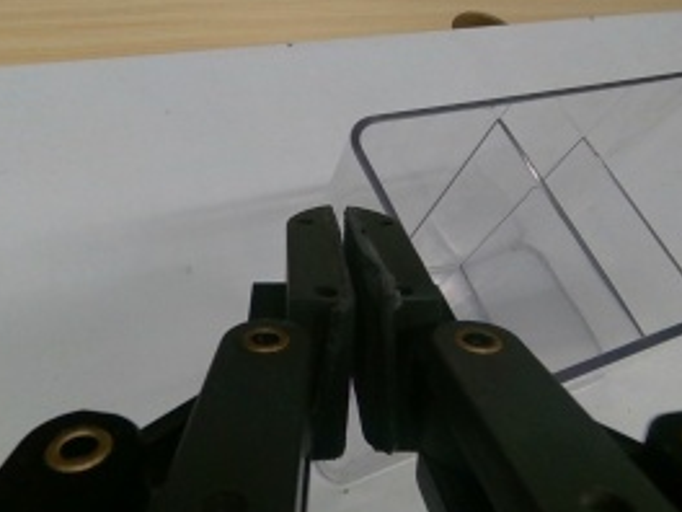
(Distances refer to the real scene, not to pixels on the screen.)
Operator: Distance of pixel (x=138, y=420) relative to pixel (x=267, y=140)?
Robot: Measured point to point, pixel (x=267, y=140) and pixel (x=138, y=420) are 0.125 m apart.
Operator: Distance of pixel (x=430, y=29) relative to pixel (x=639, y=63)?
Robot: Measured point to point, pixel (x=639, y=63) and pixel (x=430, y=29) are 0.126 m apart.
Operator: Distance of pixel (x=401, y=420) relative to pixel (x=254, y=200)?
Robot: Measured point to point, pixel (x=254, y=200) and pixel (x=401, y=420) are 0.151 m apart.
Operator: Of pixel (x=401, y=420) and pixel (x=267, y=140), which has the smaller depth?
Robot: For pixel (x=401, y=420) versus pixel (x=267, y=140), closer to the camera is pixel (x=401, y=420).
Operator: In this photo, does pixel (x=233, y=373) lie less than 0.15 m from the point the shot was taken from?
Robot: yes
